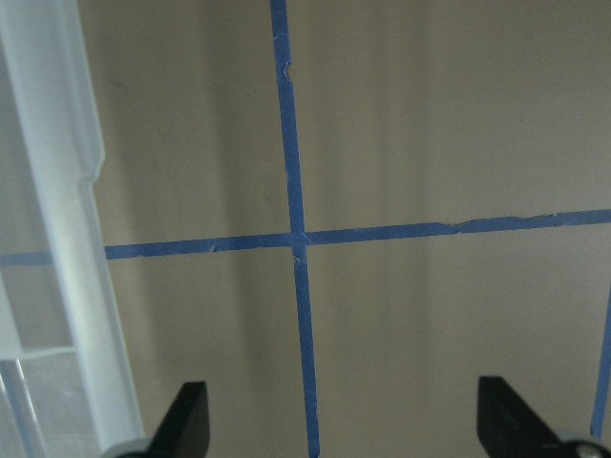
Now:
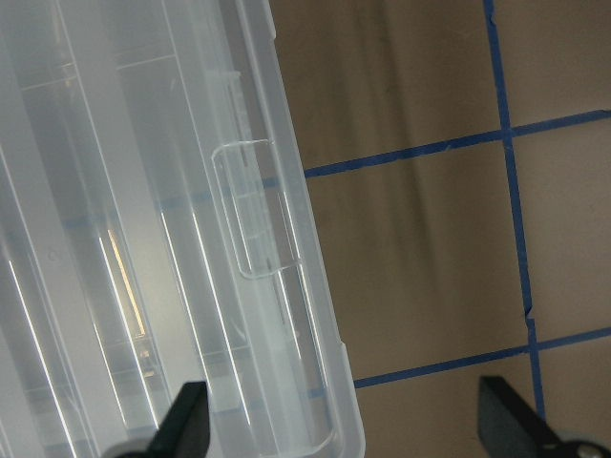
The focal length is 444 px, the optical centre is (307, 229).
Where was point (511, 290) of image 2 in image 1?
[293, 432]
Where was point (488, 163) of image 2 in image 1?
[270, 275]
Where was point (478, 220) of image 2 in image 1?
[253, 345]
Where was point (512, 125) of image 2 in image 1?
[306, 229]
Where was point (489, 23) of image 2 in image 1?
[282, 78]
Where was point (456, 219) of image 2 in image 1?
[222, 341]
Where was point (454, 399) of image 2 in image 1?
out of view
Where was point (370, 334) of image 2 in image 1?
out of view
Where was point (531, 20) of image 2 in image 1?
[347, 82]
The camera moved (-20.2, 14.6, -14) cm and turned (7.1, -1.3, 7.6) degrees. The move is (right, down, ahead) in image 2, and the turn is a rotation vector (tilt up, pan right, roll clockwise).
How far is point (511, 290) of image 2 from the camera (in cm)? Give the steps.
In image 1: (293, 432)
Lens distortion: small
Corrected for the turn = (293, 432) rotated by (-7.1, 1.3, -7.6) degrees = (335, 502)
Disparity in y = 502 − 290 = 212 px
Pixels from centre = 502 − 229 = 273 px
Depth = (focal length × move down − pixels from centre × move ahead) / disparity = (444 × 14.6 − 273 × (-14)) / 212 = (6482.4 − (-3822)) / 212 = 10304.4 / 212 = 48.6 cm
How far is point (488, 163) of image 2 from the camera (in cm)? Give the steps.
In image 1: (270, 275)
Lens distortion: small
Corrected for the turn = (270, 275) rotated by (-7.1, 1.3, -7.6) degrees = (290, 335)
Disparity in x = 290 − 488 = -198 px
Pixels from centre = 290 − 307 = -17 px
Depth = (focal length × move right − pixels from centre × move ahead) / disparity = (444 × (-20.2) − (-17) × (-14)) / (-198) = (-8968.8 − 238) / (-198) = -9206.8 / (-198) = 46.5 cm
